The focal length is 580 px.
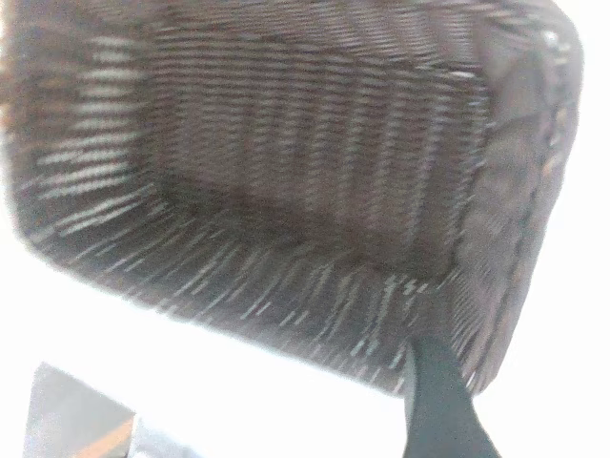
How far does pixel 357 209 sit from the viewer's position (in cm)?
37.4

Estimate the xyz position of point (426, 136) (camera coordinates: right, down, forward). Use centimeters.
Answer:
(7.6, -5.8, 34.8)

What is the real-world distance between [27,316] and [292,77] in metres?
0.320

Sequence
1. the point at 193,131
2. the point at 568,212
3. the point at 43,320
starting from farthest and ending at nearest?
the point at 43,320 > the point at 193,131 > the point at 568,212

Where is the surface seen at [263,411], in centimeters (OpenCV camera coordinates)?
(-2.7, 13.1, 42.8)

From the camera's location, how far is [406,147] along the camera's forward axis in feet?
1.162

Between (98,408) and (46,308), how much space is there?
0.315 ft

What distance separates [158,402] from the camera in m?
0.466

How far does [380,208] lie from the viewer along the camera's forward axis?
368 millimetres

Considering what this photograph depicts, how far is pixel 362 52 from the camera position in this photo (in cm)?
35.2

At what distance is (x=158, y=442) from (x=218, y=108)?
10.68 inches

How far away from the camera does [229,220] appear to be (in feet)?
1.352

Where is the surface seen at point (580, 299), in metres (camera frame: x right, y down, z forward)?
(0.161, 0.037, 0.335)

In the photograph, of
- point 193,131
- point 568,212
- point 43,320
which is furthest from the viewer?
point 43,320

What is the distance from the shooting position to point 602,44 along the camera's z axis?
30.4cm

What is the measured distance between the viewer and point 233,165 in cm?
40.5

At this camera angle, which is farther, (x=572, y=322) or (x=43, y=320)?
(x=43, y=320)

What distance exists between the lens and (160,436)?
47.1 cm

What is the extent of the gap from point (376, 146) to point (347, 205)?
0.043m

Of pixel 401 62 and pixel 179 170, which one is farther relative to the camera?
pixel 179 170

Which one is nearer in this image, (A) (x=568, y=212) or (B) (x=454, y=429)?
(B) (x=454, y=429)

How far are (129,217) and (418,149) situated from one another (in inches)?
8.09

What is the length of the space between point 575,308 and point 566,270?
0.075 ft
